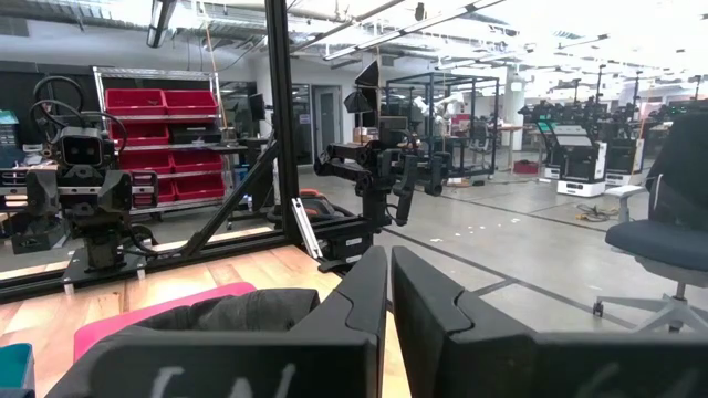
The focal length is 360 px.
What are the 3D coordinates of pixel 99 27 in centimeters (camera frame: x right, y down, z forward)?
(-309.6, -210.8, 425.0)

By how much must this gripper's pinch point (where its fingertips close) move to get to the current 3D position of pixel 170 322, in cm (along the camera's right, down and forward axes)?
(-18.4, 9.3, 22.3)

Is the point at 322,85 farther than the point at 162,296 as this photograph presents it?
Yes

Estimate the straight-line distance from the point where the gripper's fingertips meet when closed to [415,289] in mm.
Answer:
33

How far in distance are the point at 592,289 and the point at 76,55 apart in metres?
5.632

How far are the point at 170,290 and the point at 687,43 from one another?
6.672 m

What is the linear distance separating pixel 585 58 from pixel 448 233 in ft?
12.576

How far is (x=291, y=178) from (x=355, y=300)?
0.749 m

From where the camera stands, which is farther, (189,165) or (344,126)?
(344,126)

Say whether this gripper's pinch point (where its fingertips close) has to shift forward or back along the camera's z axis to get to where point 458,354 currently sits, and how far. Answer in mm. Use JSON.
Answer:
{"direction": "back", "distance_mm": 55}

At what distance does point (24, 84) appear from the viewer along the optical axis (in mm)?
3473

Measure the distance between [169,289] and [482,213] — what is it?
3737 mm

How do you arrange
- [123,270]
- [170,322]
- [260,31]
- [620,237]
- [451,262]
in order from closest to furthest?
[170,322]
[123,270]
[620,237]
[451,262]
[260,31]

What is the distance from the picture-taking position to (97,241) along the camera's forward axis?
633mm

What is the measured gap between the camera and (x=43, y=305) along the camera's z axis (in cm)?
55.9

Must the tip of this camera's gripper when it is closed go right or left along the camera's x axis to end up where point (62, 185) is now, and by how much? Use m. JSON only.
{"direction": "left", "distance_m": 0.415}

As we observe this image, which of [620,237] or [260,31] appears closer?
[620,237]

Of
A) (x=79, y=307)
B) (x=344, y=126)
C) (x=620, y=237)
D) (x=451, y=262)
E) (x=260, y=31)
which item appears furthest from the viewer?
(x=344, y=126)

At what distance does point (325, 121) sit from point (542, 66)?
326.9 cm

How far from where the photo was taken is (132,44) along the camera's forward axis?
4.418m

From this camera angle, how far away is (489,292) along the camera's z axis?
2.236m

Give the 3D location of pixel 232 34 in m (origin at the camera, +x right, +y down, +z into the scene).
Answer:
(-1.621, -2.192, 4.646)

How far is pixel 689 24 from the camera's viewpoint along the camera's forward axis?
181.61 inches

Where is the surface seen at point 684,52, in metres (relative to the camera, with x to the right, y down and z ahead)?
(4.460, -2.048, 4.842)

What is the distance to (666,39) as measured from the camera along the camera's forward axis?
4773mm

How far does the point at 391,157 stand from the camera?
0.805 meters

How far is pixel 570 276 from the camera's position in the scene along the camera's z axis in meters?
2.426
